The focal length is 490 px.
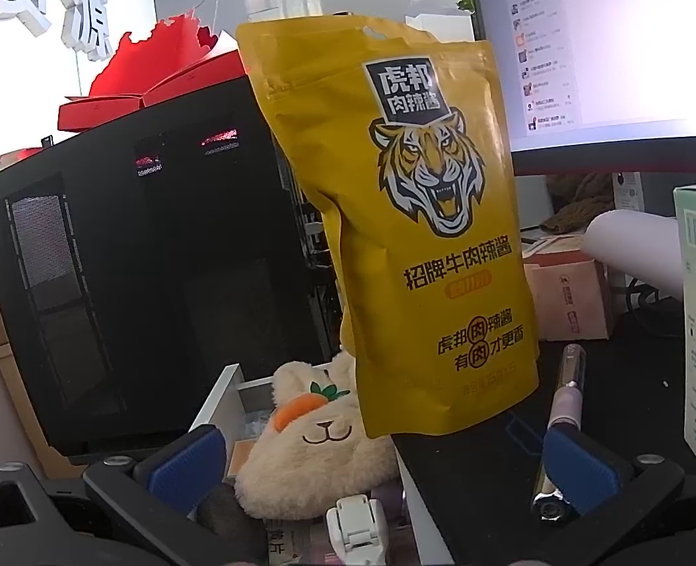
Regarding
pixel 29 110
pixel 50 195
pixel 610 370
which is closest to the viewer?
pixel 610 370

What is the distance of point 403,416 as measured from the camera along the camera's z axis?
246mm

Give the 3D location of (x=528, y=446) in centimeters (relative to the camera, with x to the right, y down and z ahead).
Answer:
(8.3, 7.5, 20.8)

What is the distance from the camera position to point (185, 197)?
1.659ft

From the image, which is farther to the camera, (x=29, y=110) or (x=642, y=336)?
(x=29, y=110)

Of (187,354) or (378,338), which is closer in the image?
(378,338)

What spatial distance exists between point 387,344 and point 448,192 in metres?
0.079

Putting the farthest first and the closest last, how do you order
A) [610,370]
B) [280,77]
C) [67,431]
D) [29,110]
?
[29,110]
[67,431]
[610,370]
[280,77]

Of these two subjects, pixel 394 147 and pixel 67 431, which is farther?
pixel 67 431

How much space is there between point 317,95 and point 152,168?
34.4cm

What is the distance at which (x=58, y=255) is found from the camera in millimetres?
528

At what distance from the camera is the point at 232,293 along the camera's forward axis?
0.527 meters

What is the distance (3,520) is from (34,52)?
5.816 feet

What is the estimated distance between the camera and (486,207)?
0.243m

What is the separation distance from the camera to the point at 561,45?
0.309 meters

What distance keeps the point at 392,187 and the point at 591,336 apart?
173 millimetres

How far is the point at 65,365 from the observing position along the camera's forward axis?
551 mm

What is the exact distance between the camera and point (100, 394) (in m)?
0.556

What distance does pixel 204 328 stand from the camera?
0.535m

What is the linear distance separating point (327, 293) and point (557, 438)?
0.446 m

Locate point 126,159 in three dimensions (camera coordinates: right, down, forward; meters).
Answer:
(-0.246, -0.139, 0.497)

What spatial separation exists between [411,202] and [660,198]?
51.2 centimetres

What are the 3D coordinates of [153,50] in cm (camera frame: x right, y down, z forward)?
(-28.1, -33.3, 61.4)
